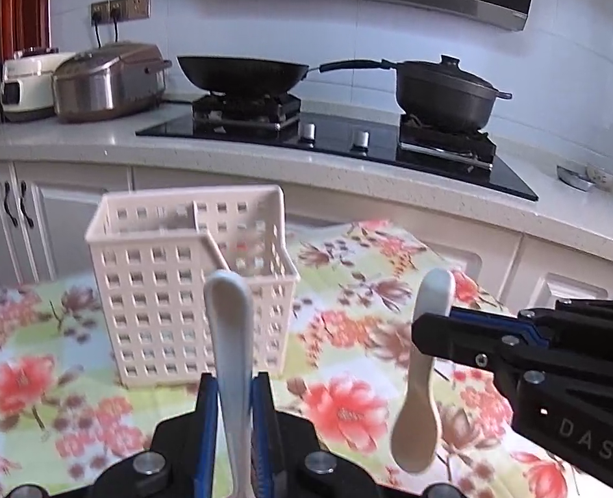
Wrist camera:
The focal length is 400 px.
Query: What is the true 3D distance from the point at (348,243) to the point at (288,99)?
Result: Roughly 19.5 inches.
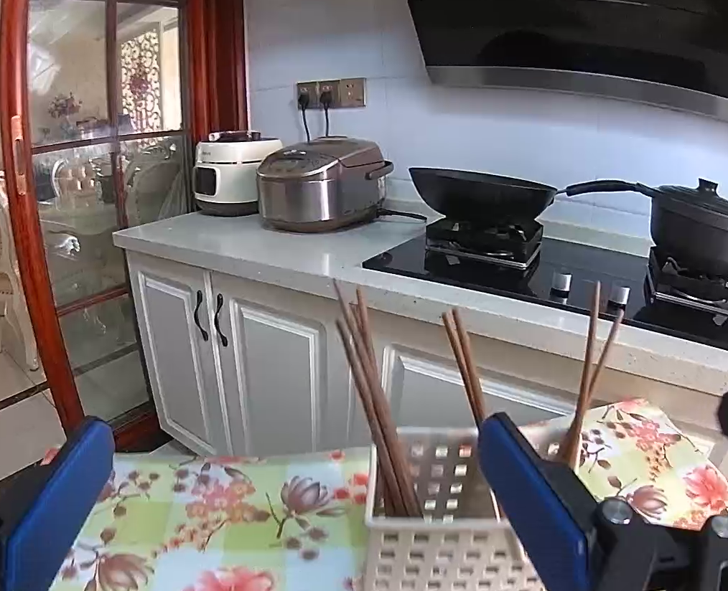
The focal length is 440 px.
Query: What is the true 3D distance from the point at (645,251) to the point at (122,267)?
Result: Roughly 61.3 inches.
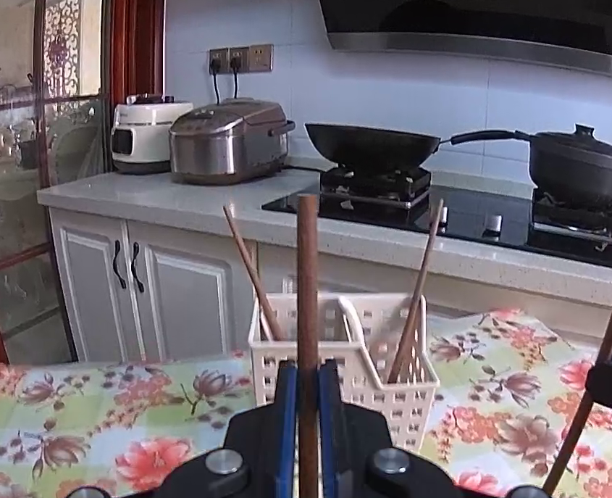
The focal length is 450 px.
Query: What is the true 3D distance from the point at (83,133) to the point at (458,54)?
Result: Roughly 51.1 inches.
